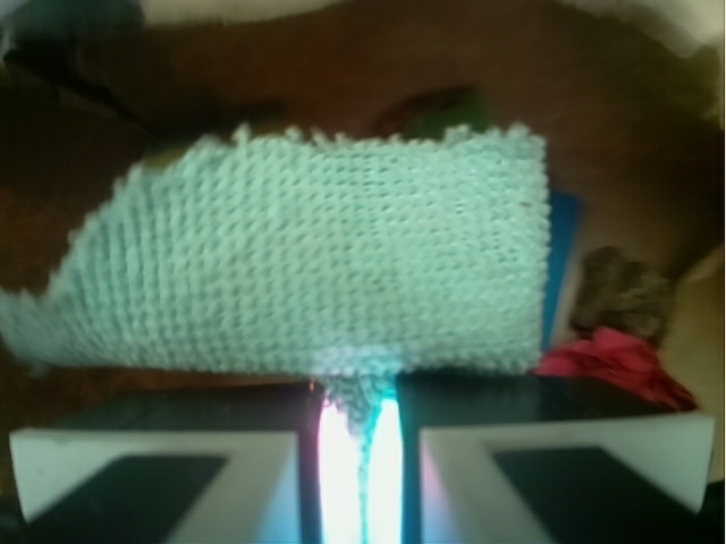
The real-world distance between the red fabric ball near (613, 366) and the point at (618, 308) is approximately 19mm.
The z-distance from the camera to the point at (618, 308) is 111mm.
Measured in 3D, the distance from the point at (600, 280) to the point at (658, 375) is 33mm.
